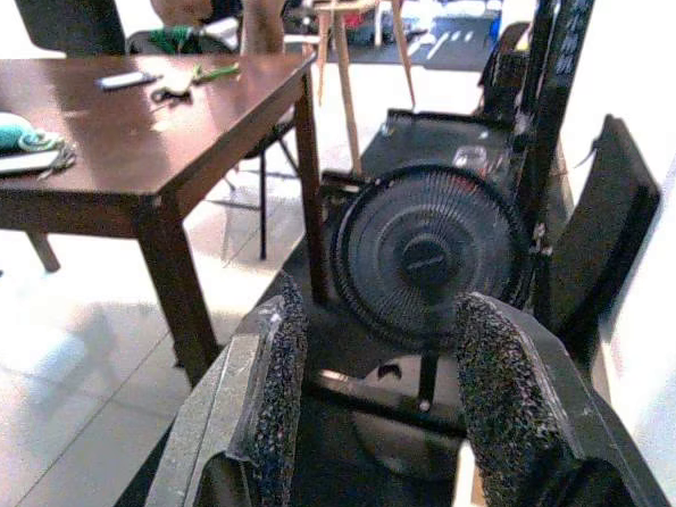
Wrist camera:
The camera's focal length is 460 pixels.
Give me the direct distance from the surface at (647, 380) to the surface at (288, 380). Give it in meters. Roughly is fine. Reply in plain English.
About 0.88 metres apart.
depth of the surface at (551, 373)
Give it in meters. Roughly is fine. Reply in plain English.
Depth: 0.07 metres.
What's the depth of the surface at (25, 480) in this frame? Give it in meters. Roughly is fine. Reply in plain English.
Estimated at 0.94 metres.
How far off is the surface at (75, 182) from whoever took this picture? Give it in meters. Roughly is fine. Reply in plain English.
About 0.54 metres.
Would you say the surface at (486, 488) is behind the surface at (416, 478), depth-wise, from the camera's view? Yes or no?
no
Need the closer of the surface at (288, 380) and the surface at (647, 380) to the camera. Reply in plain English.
The nearer one is the surface at (288, 380).
